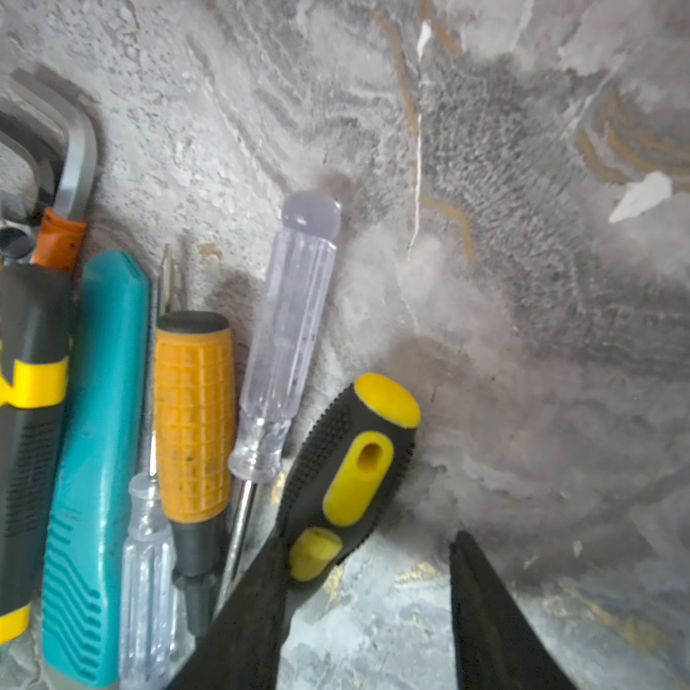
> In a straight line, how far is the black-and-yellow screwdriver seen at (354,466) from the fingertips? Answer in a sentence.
The Euclidean distance from the gripper fingertips to the black-and-yellow screwdriver seen at (354,466) is 0.025 metres.
